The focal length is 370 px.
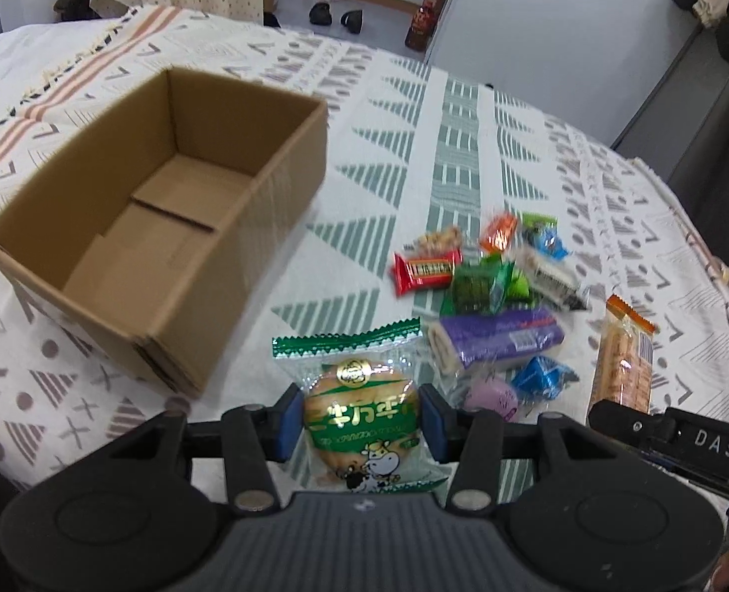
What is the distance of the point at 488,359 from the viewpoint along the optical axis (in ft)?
0.799

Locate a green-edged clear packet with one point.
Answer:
(358, 400)

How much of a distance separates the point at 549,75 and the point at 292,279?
1.563 metres

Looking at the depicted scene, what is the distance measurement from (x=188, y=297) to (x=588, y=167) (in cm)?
58.8

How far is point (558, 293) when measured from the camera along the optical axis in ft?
1.003

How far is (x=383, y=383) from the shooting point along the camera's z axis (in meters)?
0.136

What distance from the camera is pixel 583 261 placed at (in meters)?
0.374

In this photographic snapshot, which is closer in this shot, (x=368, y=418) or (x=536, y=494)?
(x=536, y=494)

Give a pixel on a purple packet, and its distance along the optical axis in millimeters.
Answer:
(503, 338), 257 millimeters

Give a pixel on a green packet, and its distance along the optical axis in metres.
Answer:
[478,283], 0.269 metres

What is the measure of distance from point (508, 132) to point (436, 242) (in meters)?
0.300

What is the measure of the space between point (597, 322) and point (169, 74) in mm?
466

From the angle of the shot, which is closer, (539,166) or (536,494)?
(536,494)

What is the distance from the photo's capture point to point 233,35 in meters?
0.495

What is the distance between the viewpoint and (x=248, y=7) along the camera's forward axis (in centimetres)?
68.9

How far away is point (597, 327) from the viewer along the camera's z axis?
1.066 ft

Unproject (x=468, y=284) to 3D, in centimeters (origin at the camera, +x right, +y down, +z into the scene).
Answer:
(7.9, -0.9, 27.3)

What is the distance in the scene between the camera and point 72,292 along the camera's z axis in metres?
0.218

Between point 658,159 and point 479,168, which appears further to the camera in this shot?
point 658,159

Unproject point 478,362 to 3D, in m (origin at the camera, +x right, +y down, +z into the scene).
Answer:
(0.078, 0.045, 0.241)

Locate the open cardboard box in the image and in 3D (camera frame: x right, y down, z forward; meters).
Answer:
(248, 251), at (-0.065, -0.025, 0.201)

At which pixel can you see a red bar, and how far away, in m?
[425, 271], 0.292 m
